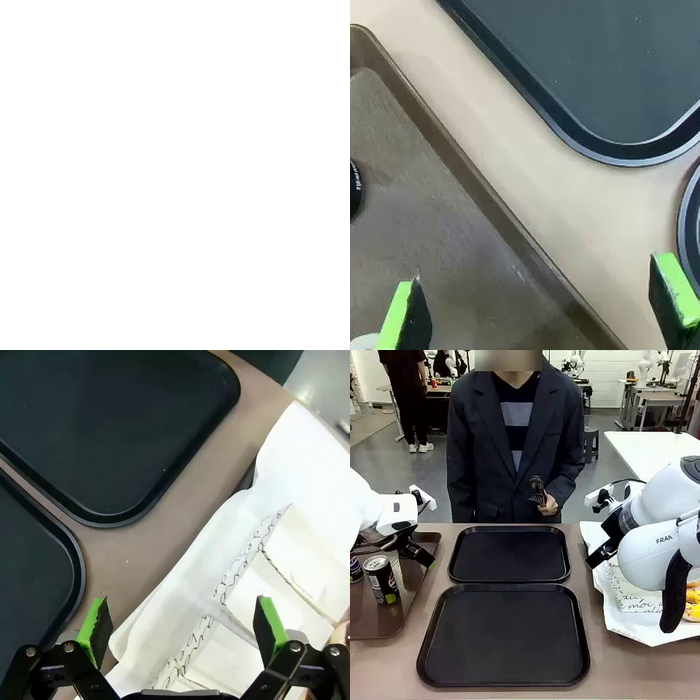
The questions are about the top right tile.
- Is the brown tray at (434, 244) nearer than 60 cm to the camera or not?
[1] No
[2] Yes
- 2
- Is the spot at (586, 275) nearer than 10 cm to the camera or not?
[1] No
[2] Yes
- 1
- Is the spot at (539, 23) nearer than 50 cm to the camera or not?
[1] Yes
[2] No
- 1
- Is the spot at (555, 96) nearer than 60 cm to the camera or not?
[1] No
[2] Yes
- 2
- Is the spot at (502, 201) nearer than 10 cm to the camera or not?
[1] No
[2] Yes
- 1
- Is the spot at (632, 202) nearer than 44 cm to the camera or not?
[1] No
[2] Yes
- 2
